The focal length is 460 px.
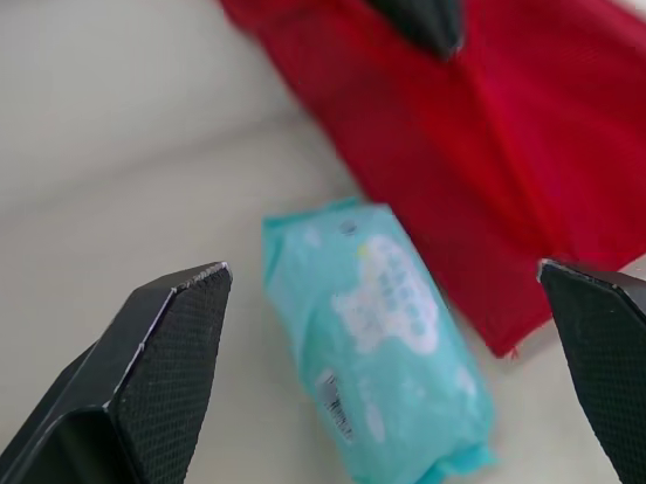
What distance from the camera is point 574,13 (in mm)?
221

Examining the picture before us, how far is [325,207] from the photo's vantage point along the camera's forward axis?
16.7cm

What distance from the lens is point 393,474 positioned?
11.7cm

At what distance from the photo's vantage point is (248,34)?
21.7 centimetres

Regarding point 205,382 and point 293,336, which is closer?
point 205,382

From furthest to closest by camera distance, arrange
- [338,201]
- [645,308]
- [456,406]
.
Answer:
[338,201] > [456,406] > [645,308]

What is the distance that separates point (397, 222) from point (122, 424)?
11.6cm

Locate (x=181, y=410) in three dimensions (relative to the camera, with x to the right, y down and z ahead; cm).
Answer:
(-2.2, 2.7, 7.2)

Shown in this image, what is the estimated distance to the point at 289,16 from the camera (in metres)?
0.219

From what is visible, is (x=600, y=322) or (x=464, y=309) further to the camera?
(x=464, y=309)

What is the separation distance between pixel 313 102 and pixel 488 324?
0.118 m

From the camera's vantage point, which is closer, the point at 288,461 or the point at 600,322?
the point at 600,322

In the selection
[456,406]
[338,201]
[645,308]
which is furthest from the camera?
[338,201]

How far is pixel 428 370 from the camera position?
0.422 ft

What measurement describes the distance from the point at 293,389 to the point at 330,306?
0.029 m

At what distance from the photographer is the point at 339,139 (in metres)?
0.191

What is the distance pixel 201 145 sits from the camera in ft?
0.603

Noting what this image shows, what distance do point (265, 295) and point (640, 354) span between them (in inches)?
4.34

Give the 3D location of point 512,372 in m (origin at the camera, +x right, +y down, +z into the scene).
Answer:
(0.060, 0.041, 0.141)

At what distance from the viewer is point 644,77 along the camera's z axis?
202 millimetres

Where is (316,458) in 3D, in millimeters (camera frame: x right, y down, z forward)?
(-2, 63, 131)

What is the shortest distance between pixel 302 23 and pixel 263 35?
0.019 meters
